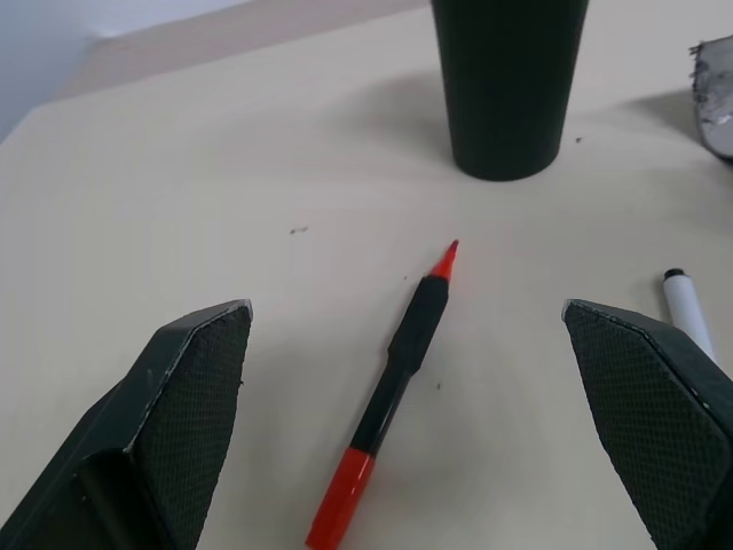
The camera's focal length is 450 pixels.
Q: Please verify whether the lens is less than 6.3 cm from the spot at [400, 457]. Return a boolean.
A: False
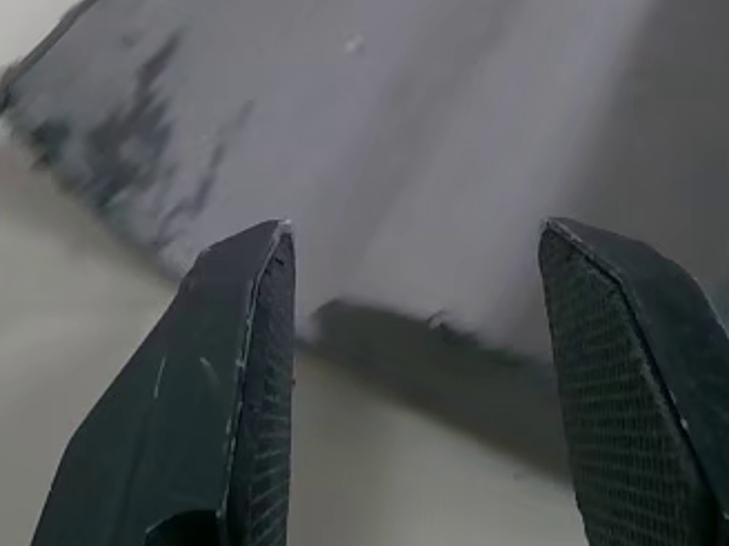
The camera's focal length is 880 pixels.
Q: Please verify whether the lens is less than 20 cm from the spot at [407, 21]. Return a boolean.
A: True
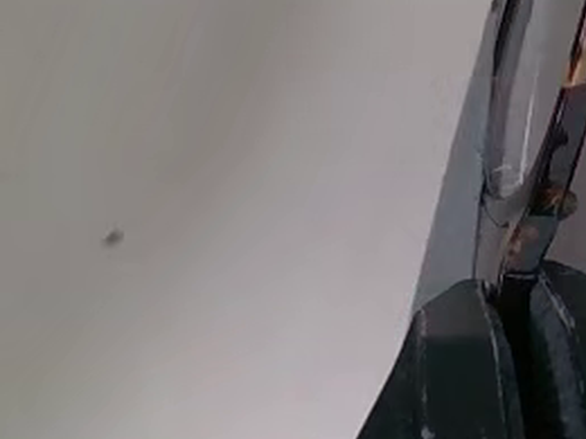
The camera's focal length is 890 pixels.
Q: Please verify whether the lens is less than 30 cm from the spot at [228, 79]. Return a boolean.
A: True
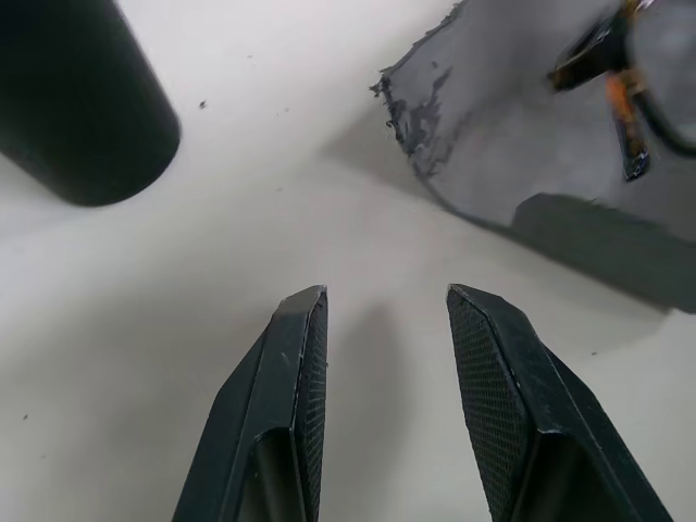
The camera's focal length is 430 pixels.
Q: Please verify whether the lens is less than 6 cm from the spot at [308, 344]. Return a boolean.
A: False
